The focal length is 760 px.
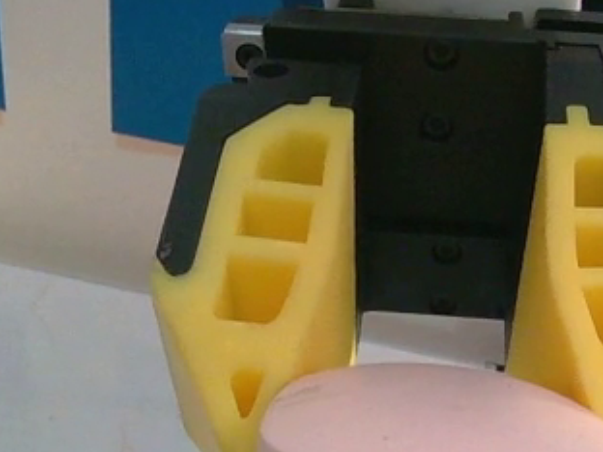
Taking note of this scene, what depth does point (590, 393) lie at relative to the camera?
0.093 meters

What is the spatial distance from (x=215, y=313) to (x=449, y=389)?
35 millimetres

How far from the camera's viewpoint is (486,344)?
756mm

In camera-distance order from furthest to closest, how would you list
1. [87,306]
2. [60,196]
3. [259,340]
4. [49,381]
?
[60,196] → [87,306] → [49,381] → [259,340]

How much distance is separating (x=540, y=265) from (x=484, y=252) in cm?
4.9

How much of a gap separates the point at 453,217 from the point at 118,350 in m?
0.557

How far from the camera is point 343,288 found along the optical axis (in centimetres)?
11.9

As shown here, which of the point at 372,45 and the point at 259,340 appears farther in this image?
the point at 372,45

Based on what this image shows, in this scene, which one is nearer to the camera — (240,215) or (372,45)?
(240,215)

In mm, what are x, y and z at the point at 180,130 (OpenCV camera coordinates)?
(-114, -92, 766)

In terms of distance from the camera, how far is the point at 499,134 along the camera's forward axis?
14.3cm

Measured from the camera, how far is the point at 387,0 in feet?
0.501

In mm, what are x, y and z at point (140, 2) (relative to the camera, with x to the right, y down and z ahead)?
(-143, -202, 730)

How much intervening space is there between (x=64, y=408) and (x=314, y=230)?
535mm

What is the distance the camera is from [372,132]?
0.149 metres

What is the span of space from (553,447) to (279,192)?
0.060 metres

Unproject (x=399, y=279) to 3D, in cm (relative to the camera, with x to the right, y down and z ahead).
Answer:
(2.1, 1.2, 16.6)

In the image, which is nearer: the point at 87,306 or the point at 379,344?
the point at 87,306

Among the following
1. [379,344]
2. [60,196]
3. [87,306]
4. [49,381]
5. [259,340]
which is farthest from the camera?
[60,196]

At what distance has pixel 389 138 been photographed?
14.9 cm

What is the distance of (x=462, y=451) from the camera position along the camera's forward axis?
72 millimetres

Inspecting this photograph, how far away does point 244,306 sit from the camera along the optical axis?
4.49 inches

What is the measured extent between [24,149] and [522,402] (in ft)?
2.633
